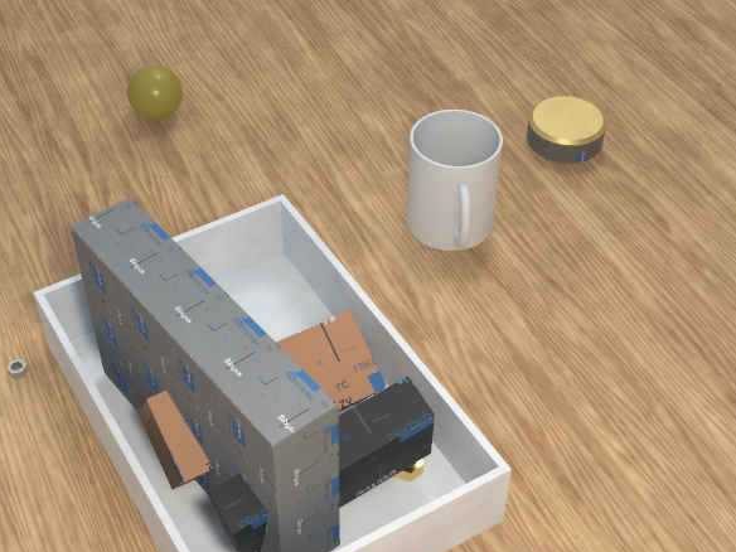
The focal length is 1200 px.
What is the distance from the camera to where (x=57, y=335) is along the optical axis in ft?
3.442

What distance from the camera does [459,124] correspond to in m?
1.225

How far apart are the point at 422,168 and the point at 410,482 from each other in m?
0.317

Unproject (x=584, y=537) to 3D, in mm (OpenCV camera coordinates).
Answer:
(179, 217, 998)

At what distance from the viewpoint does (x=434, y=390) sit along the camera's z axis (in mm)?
1013

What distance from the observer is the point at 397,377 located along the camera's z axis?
3.531 feet

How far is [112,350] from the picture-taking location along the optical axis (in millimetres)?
1049

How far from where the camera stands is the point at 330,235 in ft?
4.091

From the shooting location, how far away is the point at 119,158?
52.36 inches

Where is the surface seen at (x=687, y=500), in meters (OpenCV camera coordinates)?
(0.271, 0.191, 1.025)

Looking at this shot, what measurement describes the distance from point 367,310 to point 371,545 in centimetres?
24.3

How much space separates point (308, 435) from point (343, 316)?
0.201 m

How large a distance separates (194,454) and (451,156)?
45.8 cm

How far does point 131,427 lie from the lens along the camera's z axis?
106.7cm

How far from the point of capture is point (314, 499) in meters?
0.911

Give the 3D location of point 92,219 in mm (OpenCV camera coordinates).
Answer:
(-227, -46, 980)

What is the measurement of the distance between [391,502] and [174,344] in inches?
9.76

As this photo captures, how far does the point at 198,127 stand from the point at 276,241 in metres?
0.234
